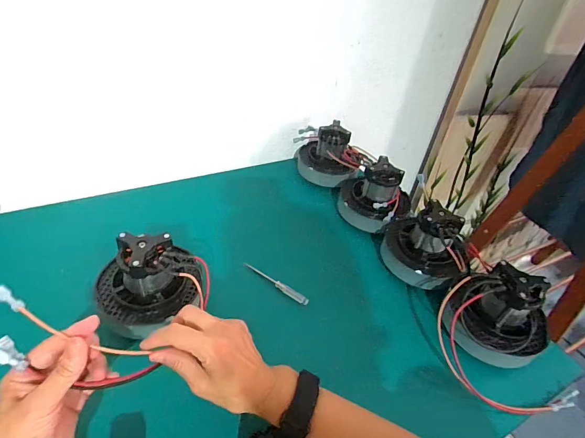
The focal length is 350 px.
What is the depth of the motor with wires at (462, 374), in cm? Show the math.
Edge pixels: (437, 312), (576, 394)
Physical size ≈ 19.6 cm
Size in the image = √((576 − 437)² + (394 − 312)²) = 161 px
Distance = focal length × physical size / size in the image = 350 × 19.6 / 161 = 42.6 cm
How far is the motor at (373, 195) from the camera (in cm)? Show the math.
Edge pixels: (340, 216), (404, 171)
Physical size ≈ 13.9 cm
Size in the image = √((404 − 340)² + (216 − 171)²) = 78 px
Distance = focal length × physical size / size in the image = 350 × 13.9 / 78 = 62.4 cm
